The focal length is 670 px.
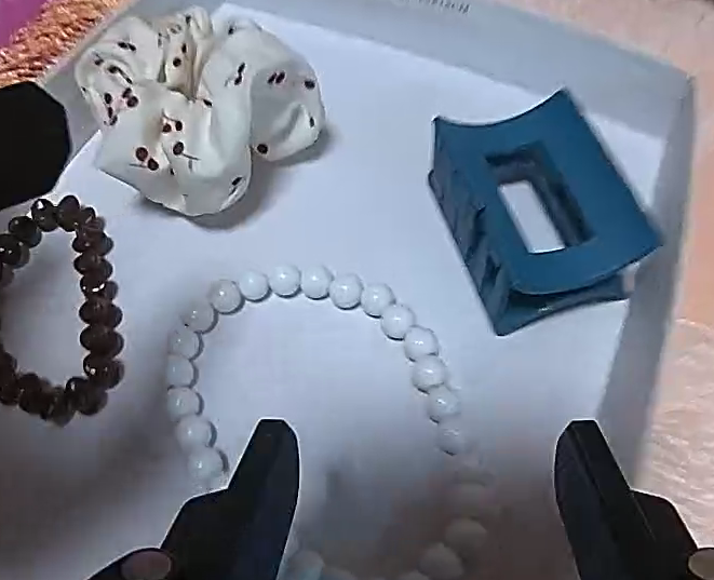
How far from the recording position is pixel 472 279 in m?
0.20

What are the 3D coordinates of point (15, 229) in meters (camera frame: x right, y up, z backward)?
(-0.116, 0.019, -0.205)

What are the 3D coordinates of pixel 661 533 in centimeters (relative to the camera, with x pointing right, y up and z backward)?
(4.1, -3.4, -8.0)

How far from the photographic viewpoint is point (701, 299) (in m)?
0.20

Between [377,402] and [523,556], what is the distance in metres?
0.06

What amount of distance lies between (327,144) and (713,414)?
15.4 cm

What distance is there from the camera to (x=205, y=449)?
169mm

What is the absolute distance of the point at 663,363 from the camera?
0.15 m

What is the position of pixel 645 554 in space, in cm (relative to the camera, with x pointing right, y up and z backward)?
(3.7, -3.5, -7.6)

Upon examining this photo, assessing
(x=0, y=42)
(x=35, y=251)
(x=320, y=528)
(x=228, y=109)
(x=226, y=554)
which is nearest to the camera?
(x=226, y=554)

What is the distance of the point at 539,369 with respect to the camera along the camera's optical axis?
0.603ft

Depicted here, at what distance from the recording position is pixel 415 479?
16.8 cm

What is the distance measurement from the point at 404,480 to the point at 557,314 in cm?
6.8

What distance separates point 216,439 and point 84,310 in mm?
58

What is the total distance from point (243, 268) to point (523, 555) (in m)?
0.12

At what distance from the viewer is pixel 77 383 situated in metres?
0.18

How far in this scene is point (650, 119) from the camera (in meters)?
0.22

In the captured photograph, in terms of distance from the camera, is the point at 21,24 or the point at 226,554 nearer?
the point at 226,554

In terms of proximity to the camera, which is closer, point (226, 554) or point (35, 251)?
point (226, 554)

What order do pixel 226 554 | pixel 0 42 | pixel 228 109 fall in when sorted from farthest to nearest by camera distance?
1. pixel 0 42
2. pixel 228 109
3. pixel 226 554

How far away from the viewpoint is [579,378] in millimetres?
183

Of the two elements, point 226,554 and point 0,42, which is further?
point 0,42

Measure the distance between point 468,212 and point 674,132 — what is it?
0.299 feet
